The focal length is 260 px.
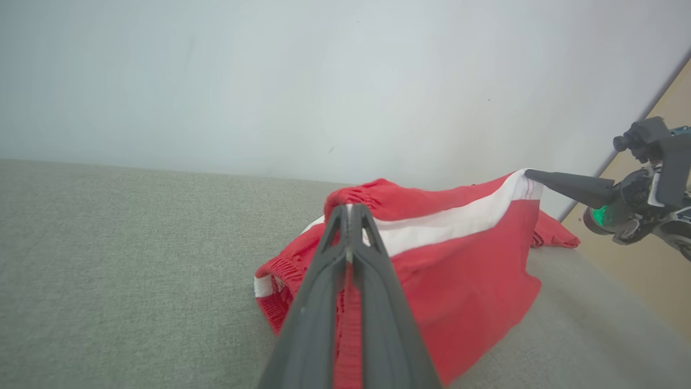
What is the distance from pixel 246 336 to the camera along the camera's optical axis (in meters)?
0.189

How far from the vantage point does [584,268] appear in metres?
0.514

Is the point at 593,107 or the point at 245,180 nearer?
the point at 245,180

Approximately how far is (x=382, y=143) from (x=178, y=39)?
434 mm

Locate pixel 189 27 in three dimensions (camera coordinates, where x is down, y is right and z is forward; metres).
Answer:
(-0.271, -0.236, 0.385)

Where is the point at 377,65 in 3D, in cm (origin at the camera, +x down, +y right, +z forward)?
(-28.2, 6.4, 52.3)

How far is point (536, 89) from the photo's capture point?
725mm

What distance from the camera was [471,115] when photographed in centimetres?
68.7

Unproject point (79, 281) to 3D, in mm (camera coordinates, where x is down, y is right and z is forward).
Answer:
(54, -191, 179)

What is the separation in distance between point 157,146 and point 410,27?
523 millimetres

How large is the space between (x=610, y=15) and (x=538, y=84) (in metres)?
0.270

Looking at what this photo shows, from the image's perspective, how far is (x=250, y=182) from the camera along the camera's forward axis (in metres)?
0.374

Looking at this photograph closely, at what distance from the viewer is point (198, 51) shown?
406 mm

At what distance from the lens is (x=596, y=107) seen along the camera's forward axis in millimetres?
867

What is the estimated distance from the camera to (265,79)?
0.463 meters

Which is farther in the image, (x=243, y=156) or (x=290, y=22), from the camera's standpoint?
(x=243, y=156)

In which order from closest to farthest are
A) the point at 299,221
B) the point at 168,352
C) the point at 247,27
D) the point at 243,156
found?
the point at 168,352 < the point at 299,221 < the point at 247,27 < the point at 243,156

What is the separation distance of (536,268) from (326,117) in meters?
0.478

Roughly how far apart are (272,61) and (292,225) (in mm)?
314

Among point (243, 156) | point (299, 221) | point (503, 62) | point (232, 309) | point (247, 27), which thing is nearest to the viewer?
point (232, 309)

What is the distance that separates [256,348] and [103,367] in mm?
88

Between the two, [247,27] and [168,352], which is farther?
[247,27]

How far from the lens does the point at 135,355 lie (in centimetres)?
15.6
